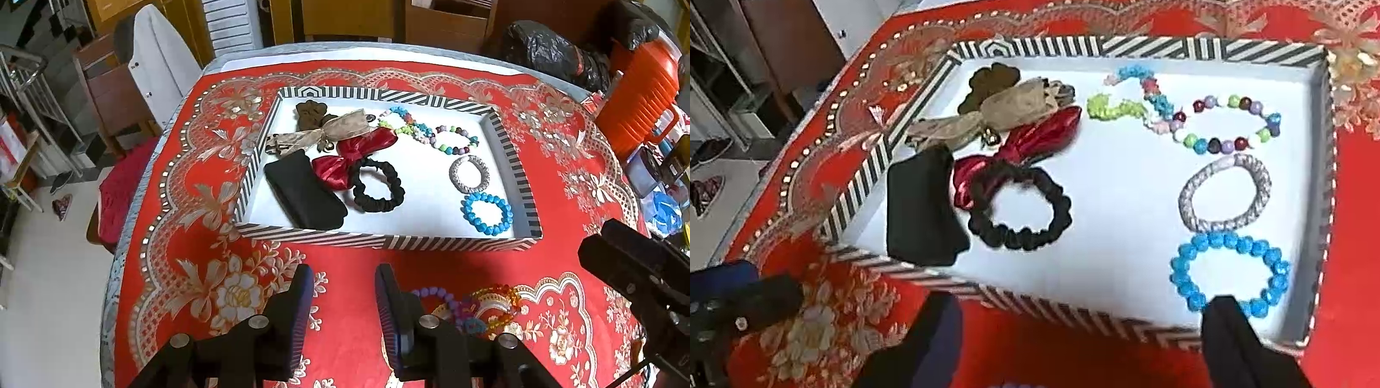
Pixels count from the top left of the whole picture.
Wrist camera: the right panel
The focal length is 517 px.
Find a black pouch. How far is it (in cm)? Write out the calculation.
Pixel: (924, 214)
Opposite edges: (886, 217), (952, 204)
Size in the image = sqrt((952 - 886)^2 + (217 - 204)^2) = 67 px
Actual size: about 4.7 cm
Depth = focal length * actual size / size in the image = 517 * 4.7 / 67 = 36.3 cm
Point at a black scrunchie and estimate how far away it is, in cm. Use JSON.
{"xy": [1021, 214], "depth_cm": 35.3}
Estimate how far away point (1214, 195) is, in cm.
32.1
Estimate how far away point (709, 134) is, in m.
2.246
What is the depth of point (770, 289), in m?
0.174
